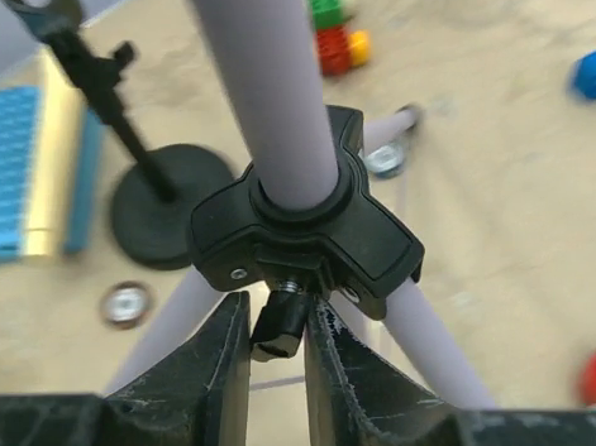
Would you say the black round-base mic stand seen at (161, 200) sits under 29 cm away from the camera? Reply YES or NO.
NO
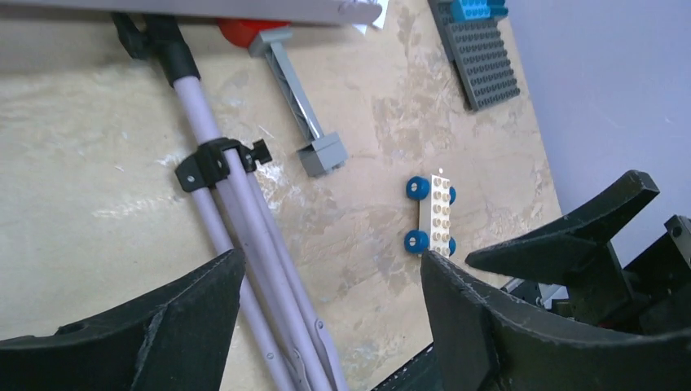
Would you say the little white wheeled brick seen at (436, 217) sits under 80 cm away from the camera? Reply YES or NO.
YES
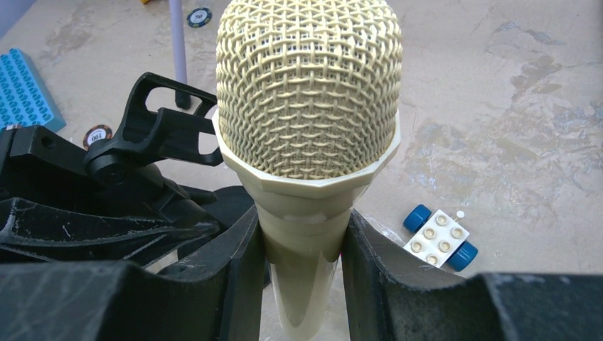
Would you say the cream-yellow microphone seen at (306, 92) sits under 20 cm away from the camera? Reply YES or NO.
YES
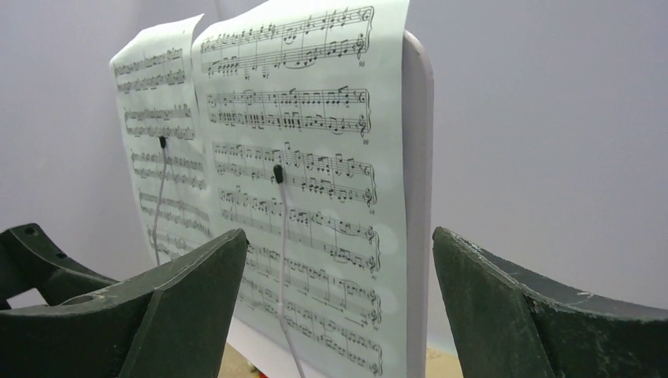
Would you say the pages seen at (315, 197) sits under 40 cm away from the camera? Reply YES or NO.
YES
